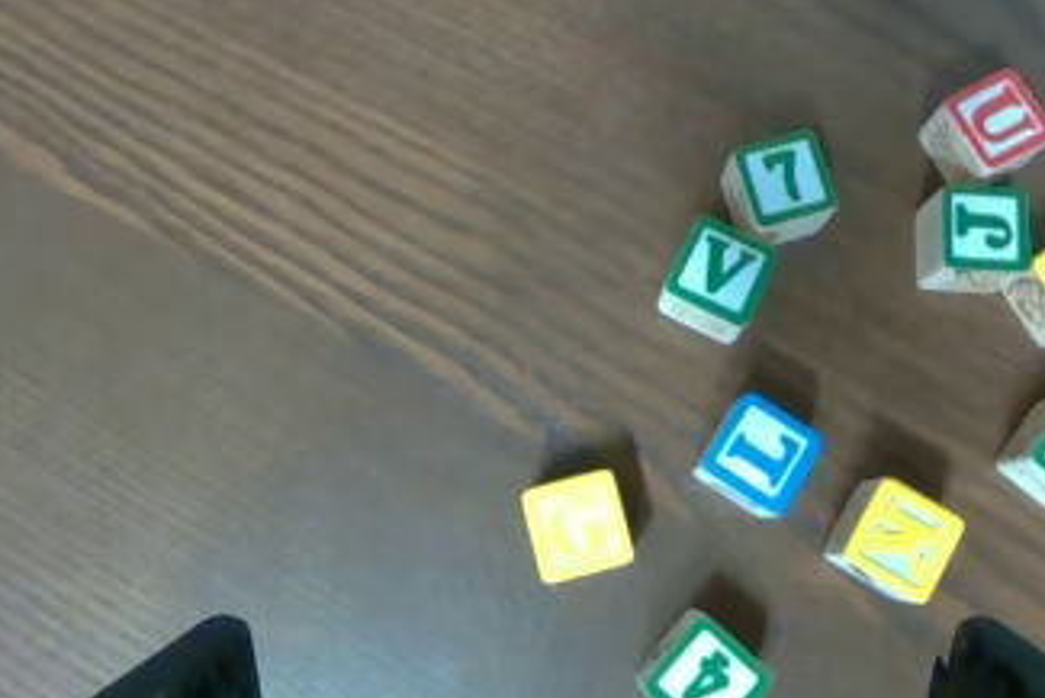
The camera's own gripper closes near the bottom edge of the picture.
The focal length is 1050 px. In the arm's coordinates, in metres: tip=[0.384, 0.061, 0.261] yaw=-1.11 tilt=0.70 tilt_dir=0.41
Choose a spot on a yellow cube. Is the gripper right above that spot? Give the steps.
Yellow cube: at (577, 529)
Spot straight below the gripper: (550, 598)
Error right in the image ≈ 0.008 m
Error up in the image ≈ 0.022 m
Image right, in the arm's axes = (cos(yaw), sin(yaw)) = (cos(-1.11), sin(-1.11)) = (0.445, -0.896)
Image up, in the arm's axes = (-sin(yaw), cos(yaw)) = (0.896, 0.445)
Move = error right × image right + error up × image up = 0.008 × (0.445, -0.896) + 0.022 × (0.896, 0.445) = (0.023, 0.003) m
Goal = tip + move = (0.384, 0.061) + (0.023, 0.003) = (0.407, 0.064) m
Distance to move = √(0.023² + 0.003²) = 0.023 m
Lined up (within 0.02 m)? 0.023 ≥ 0.02, so no
